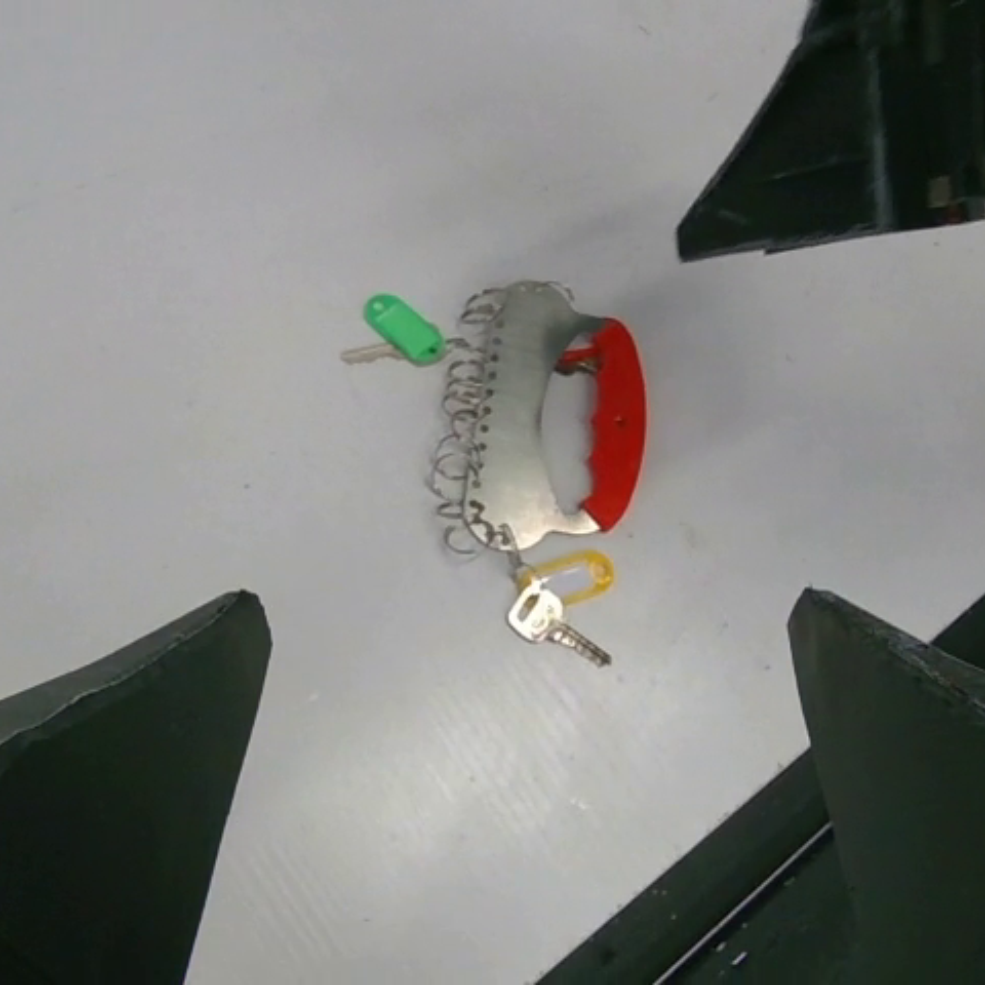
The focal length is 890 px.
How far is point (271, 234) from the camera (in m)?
0.462
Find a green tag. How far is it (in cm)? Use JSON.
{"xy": [388, 317], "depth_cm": 45.2}
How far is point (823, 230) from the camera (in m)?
0.286
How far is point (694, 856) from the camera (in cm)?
38.6
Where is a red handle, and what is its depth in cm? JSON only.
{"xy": [618, 419], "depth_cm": 45.5}
